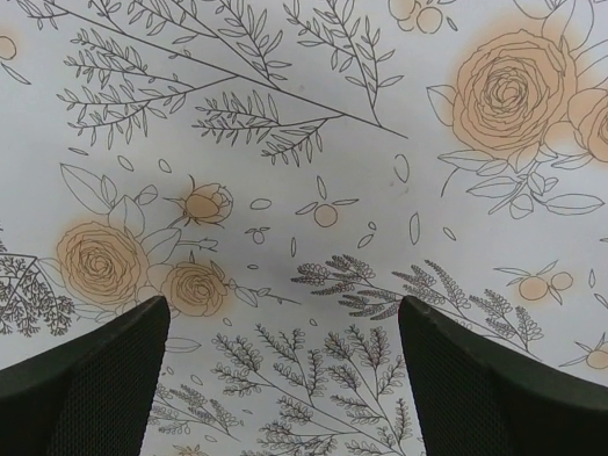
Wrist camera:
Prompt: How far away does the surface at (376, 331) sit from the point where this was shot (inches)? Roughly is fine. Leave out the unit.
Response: 8

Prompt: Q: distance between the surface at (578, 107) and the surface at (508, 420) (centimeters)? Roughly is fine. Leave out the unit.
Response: 13

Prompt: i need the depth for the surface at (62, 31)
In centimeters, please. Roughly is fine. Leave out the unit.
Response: 16

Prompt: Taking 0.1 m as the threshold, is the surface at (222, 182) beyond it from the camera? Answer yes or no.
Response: yes

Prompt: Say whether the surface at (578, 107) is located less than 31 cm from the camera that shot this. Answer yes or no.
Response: yes

